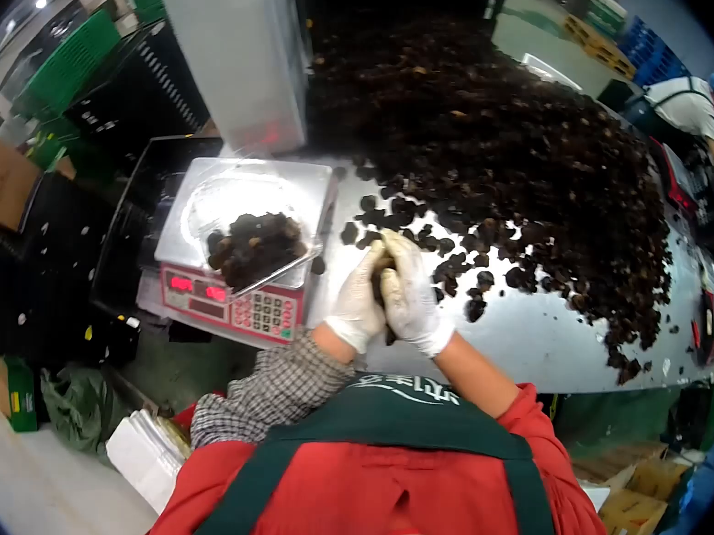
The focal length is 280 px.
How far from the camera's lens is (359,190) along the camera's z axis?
0.56 meters

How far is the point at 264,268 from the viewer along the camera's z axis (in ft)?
1.27

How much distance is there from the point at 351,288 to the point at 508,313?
364 millimetres

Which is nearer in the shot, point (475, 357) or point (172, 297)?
point (475, 357)

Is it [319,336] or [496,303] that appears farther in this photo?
[496,303]

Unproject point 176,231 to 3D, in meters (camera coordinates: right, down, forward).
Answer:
(-0.325, -0.066, 0.429)

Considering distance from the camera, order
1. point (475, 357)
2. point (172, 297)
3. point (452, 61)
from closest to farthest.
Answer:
point (475, 357), point (172, 297), point (452, 61)

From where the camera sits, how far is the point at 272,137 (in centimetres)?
51.1

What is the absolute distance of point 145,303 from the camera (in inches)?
29.76

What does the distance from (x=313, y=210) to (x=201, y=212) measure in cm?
20.4

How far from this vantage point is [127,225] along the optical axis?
2.321 ft

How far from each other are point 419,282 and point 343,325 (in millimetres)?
100

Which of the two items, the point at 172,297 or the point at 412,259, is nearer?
the point at 412,259

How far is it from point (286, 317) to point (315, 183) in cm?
22.3

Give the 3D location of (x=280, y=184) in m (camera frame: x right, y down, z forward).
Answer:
(-0.126, -0.140, 0.445)

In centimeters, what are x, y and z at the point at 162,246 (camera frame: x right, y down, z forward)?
(-35.5, -4.1, 42.6)

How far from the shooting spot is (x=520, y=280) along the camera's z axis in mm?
504

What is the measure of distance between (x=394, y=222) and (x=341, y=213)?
0.11 m

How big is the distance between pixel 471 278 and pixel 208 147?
854mm

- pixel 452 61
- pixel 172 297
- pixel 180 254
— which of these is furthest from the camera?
pixel 452 61

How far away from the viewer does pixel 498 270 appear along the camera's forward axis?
0.52 m

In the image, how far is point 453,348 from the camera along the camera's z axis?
1.035ft

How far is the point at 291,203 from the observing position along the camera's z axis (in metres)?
0.43
